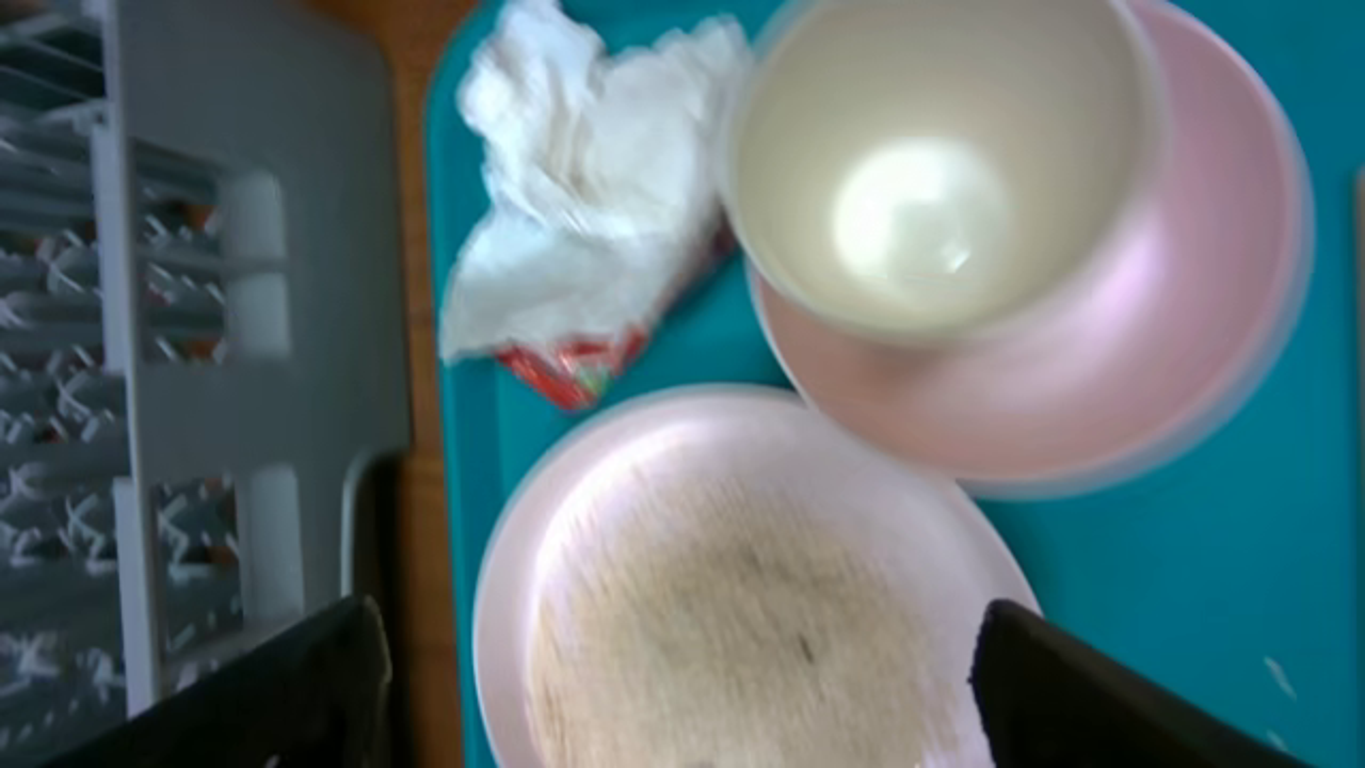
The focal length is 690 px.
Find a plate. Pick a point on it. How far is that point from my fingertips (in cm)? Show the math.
Where the fingertips would meet: at (674, 635), depth ≈ 9.5 cm
Plate: at (747, 598), depth ≈ 22.7 cm
Forward = object depth − fingertip depth = 22.7 − 9.5 = 13.2 cm
Right of the fingertips ≈ 2.4 cm
Down from the fingertips ≈ 3.7 cm
Distance = √(forward² + right² + down²) = √(13.2² + 2.4² + 3.7²) = 13.9 cm
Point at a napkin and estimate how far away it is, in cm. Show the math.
Location: (587, 171)
Opposite edges: (570, 406), (605, 50)
Apparent span = √((605 − 570)² + (406 − 50)²) = 358 px
True span ≈ 12.5 cm
Distance from the camera = focal length × true span / apparent span = 690 × 12.5 / 358 = 24.1 cm
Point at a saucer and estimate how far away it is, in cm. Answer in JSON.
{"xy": [1195, 321], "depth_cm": 15.7}
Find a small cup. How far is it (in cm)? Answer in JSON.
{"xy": [928, 158], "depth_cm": 19.9}
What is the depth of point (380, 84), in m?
0.269
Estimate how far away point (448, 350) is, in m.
0.223
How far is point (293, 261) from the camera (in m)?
0.231
